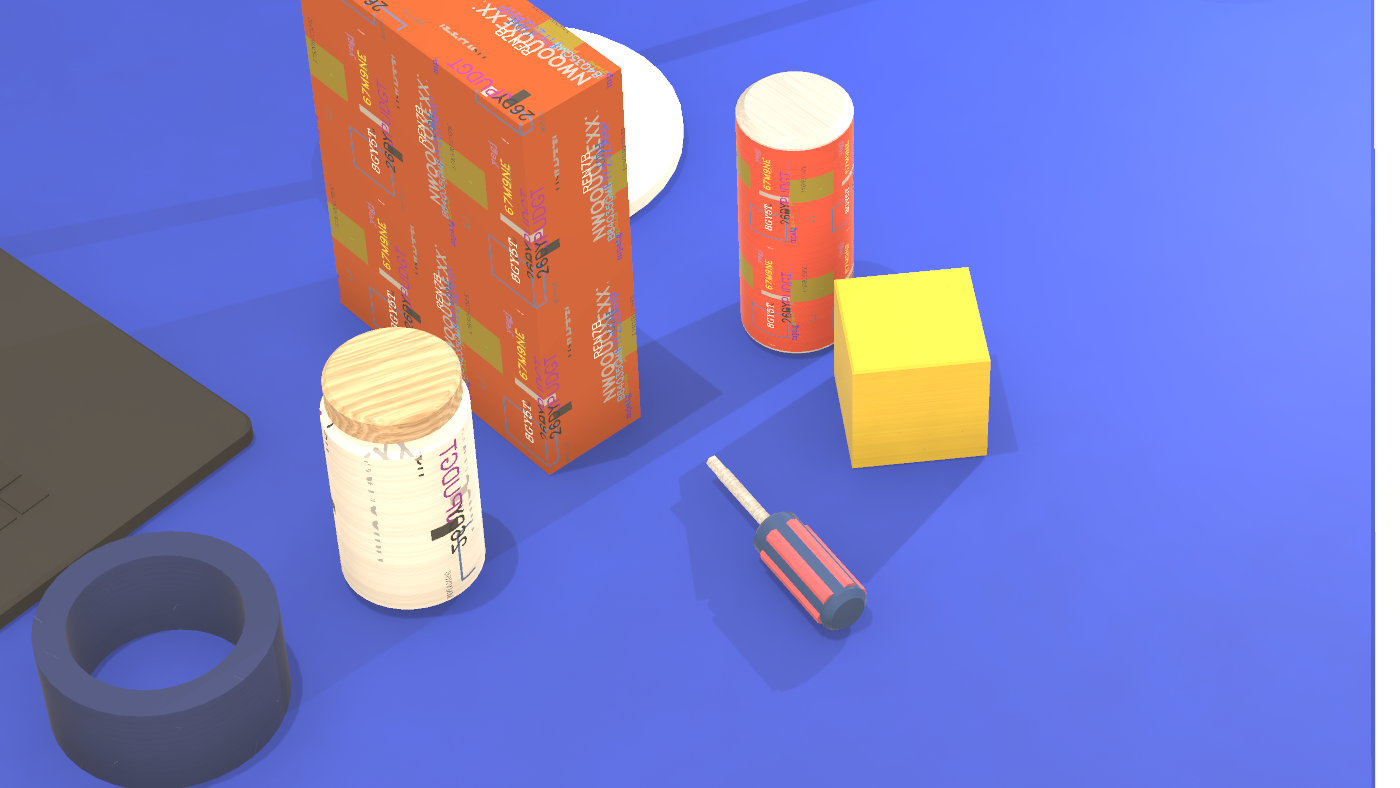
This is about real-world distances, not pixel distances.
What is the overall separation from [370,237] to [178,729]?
27.9 cm

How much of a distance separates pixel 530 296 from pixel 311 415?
16.0 cm

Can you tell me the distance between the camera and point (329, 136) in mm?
1677

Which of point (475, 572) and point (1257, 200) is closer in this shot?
point (475, 572)

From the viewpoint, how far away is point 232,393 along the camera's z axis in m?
1.719

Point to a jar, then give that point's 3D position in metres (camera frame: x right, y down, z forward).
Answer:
(402, 468), at (-0.125, 0.031, 1.550)

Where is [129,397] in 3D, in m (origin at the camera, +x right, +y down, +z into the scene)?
(-0.263, 0.002, 1.702)

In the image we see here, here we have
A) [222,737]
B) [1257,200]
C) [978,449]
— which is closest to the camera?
[222,737]

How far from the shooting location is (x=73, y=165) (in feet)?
6.027

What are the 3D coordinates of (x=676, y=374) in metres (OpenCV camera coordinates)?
(-0.011, -0.009, 1.720)

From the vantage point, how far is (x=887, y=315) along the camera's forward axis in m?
1.655

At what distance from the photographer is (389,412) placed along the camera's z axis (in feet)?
5.044

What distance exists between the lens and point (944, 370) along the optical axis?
1635 millimetres

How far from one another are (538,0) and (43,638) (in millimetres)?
518

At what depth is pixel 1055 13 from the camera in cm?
190.0

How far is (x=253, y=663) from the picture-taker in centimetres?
153.6

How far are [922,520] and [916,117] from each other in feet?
0.907

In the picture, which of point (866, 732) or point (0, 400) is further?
point (0, 400)
